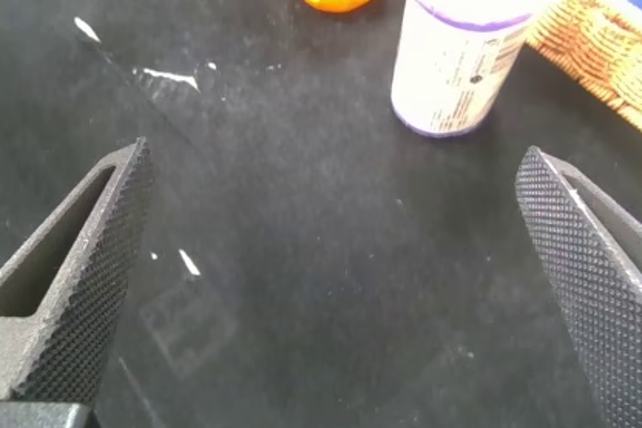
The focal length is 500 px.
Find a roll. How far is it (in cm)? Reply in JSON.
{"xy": [463, 30], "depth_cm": 22.9}
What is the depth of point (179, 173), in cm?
33.5
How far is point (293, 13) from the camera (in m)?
0.373
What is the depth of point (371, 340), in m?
0.282
